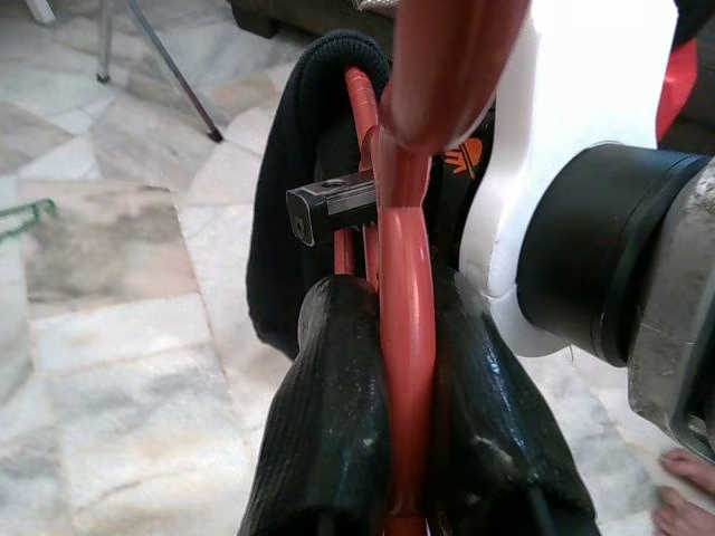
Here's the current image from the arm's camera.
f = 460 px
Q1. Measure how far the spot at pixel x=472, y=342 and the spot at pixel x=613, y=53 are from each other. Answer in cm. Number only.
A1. 7.3

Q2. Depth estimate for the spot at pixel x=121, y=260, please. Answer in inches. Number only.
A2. 35.0

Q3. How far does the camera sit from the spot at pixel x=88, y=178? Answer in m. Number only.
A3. 0.982

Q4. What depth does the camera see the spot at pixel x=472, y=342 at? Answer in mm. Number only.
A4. 64

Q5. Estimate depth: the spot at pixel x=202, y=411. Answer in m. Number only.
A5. 0.758

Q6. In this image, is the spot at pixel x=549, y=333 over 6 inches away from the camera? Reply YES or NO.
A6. NO.

